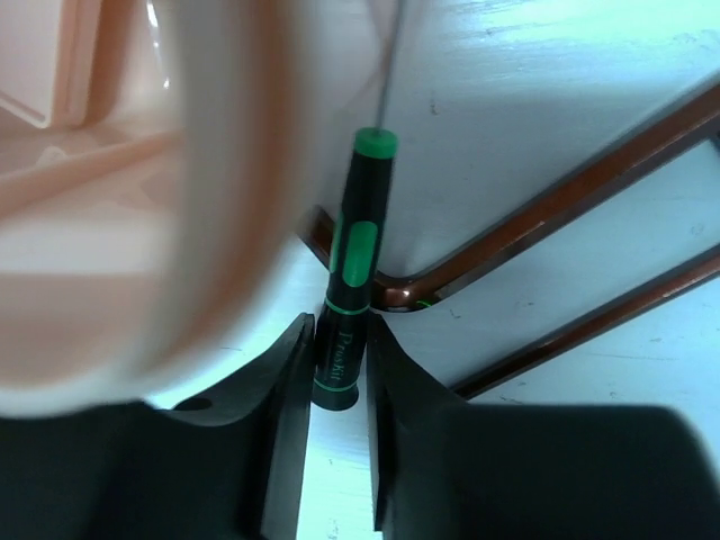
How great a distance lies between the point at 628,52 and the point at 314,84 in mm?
77

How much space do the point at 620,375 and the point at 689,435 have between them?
11.9cm

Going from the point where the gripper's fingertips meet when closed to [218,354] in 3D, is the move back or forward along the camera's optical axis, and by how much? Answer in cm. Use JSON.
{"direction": "forward", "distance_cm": 2.5}

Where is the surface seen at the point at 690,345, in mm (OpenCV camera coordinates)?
(96, 20, 127)

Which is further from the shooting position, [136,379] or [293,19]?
[136,379]

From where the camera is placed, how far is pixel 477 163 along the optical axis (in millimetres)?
121

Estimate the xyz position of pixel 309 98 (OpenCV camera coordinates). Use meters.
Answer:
(-0.014, -0.049, 0.120)

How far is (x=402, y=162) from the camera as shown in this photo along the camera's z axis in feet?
0.414

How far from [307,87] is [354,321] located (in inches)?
2.59

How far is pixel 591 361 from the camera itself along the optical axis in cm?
13.7

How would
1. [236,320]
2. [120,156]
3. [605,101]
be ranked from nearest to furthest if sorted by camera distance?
[605,101], [120,156], [236,320]

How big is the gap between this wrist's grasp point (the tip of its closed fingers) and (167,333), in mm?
67

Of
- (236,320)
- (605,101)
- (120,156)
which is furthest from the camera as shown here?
(236,320)

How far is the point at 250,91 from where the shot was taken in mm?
120

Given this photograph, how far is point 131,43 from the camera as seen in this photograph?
11.8 centimetres

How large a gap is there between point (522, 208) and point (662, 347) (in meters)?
0.060

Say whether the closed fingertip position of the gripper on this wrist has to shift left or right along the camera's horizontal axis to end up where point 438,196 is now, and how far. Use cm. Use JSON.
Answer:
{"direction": "right", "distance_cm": 2.9}

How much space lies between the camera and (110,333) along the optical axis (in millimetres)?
158

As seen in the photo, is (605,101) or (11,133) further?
(11,133)

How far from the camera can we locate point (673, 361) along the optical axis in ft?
0.428

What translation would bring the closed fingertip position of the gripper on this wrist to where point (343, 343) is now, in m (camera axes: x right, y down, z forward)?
(0.001, 0.003, -0.018)

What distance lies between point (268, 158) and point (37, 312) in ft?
0.341

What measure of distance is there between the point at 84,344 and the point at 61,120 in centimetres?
8.0

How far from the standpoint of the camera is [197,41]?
0.381 ft

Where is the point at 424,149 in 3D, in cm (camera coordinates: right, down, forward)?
(1.8, -3.6, 12.3)

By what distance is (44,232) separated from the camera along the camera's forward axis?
0.479ft

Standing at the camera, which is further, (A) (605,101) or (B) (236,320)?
(B) (236,320)
